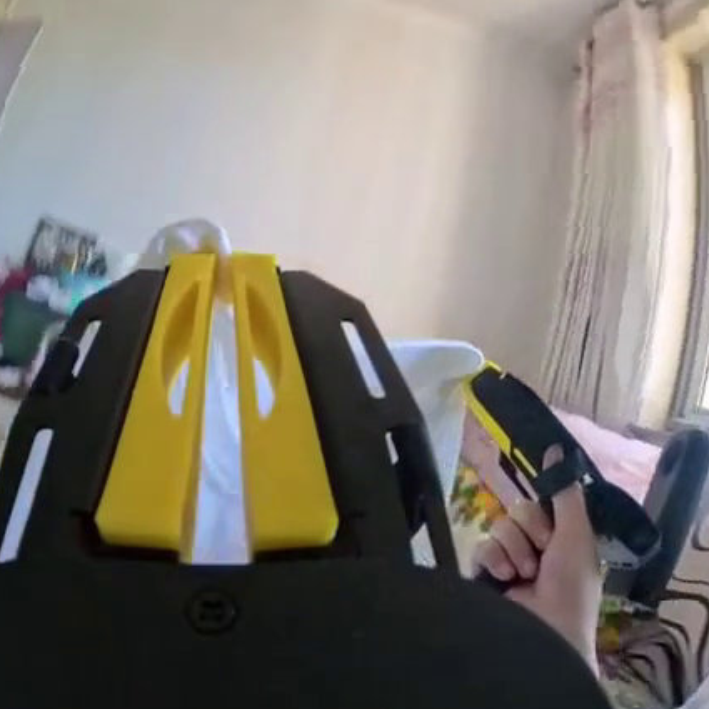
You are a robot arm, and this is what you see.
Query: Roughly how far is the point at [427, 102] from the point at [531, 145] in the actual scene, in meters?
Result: 0.683 m
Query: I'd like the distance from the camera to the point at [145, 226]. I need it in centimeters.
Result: 205.8 cm
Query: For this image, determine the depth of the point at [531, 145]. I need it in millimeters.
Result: 2522 mm
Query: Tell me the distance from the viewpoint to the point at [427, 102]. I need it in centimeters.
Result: 235.6 cm
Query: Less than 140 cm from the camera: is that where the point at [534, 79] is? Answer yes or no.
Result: No
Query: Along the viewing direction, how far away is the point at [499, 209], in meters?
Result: 2.500 m
